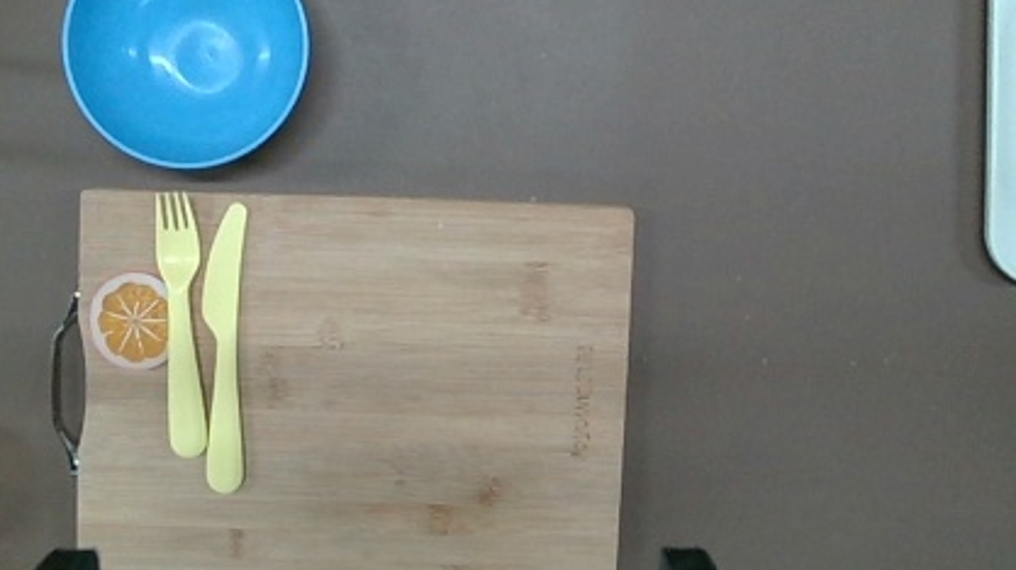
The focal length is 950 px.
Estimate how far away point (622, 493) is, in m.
0.584
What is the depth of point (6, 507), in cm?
58.2
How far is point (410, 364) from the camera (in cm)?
56.6
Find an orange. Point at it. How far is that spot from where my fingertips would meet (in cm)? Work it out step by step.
Where the fingertips would meet: pixel (382, 569), depth ≈ 16.4 cm
Orange: pixel (127, 317), depth ≈ 56.1 cm
Ahead = object depth − fingertip depth = 56.1 − 16.4 = 39.7 cm
Right of the fingertips ≈ -17.6 cm
Down from the fingertips ≈ 0.0 cm
Straight-line distance = √(ahead² + right² + down²) = √(39.7² + (-17.6)² + 0.0²) = 43.4 cm
